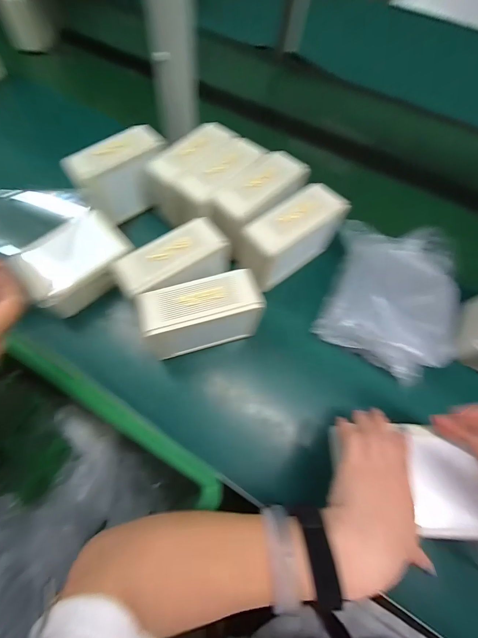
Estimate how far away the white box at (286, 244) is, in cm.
39.8
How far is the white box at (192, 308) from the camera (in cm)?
36.6
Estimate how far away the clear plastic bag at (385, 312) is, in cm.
39.5
